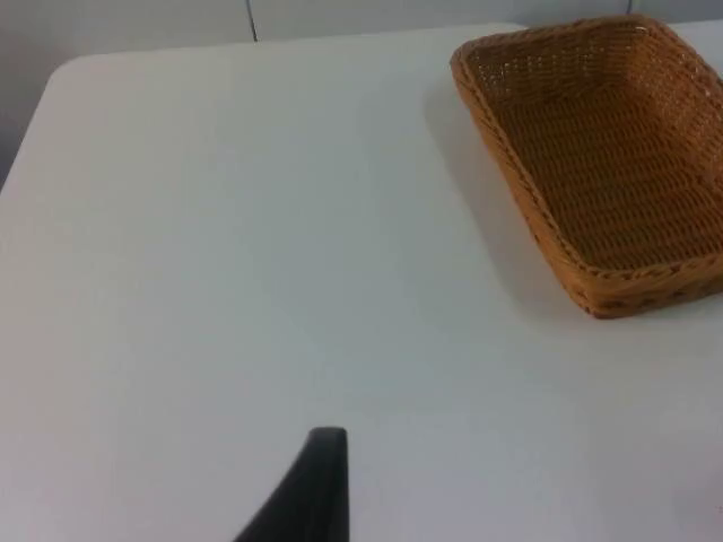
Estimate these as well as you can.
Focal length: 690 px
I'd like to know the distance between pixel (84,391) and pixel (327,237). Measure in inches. 8.2in
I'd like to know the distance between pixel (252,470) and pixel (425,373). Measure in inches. 5.0in
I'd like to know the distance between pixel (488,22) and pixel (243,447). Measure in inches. 20.8in
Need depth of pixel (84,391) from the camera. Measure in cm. 47.0cm
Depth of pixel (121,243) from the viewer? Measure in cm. 55.8cm
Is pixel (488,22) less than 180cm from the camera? Yep
